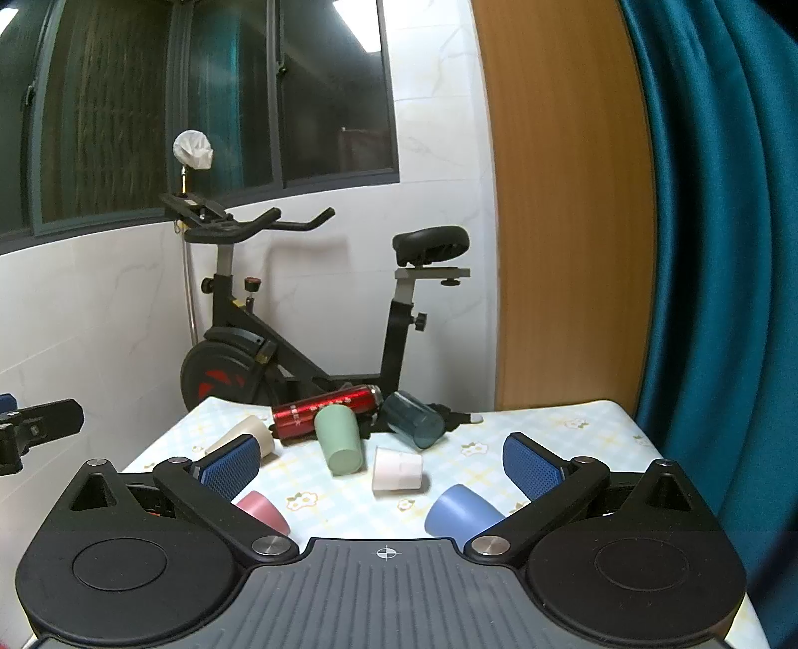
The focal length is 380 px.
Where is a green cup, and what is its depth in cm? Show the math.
Pixel: (338, 446)
Edges: (319, 445), (359, 434)
Size in the image = sqrt((359 - 319)**2 + (445 - 434)**2) = 41 px
Physical size ~ 5.9 cm
Distance from the camera = focal length * physical size / size in the image = 380 * 5.9 / 41 = 54.7 cm
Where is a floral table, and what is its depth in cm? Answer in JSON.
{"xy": [573, 439], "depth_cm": 52.3}
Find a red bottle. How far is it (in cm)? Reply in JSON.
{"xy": [320, 401], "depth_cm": 60.7}
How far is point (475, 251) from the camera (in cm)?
112.9
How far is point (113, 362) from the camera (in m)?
0.958
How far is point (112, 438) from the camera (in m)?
0.924
